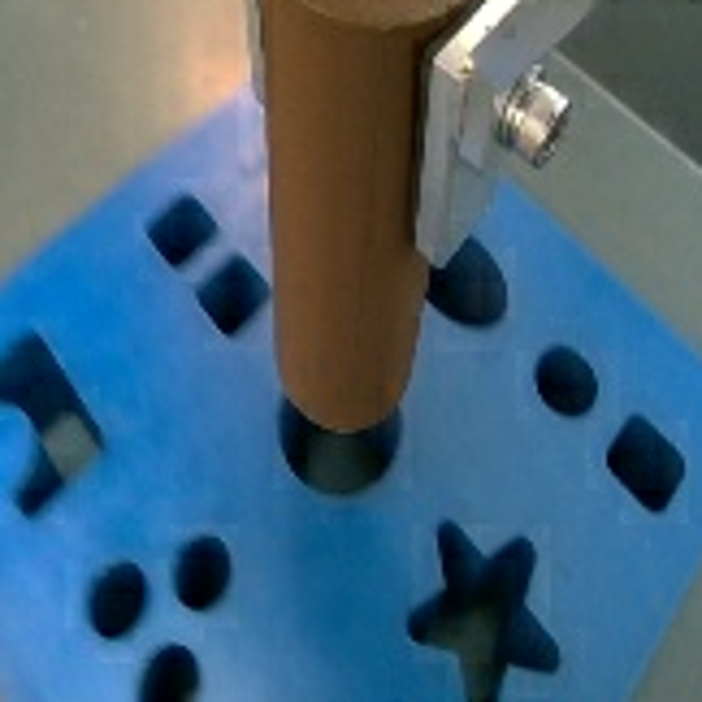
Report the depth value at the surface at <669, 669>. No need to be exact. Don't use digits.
two hundred sixty millimetres
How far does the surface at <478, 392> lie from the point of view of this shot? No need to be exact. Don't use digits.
two hundred forty-six millimetres
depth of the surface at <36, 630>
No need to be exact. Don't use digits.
two hundred seven millimetres
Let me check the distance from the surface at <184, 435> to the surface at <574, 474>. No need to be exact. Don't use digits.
one hundred thirty-four millimetres
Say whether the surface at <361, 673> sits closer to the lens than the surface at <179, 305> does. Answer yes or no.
yes
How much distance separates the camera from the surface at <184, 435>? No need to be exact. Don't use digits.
two hundred thirty-four millimetres
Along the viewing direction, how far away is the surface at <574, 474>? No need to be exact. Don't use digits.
two hundred thirty-five millimetres
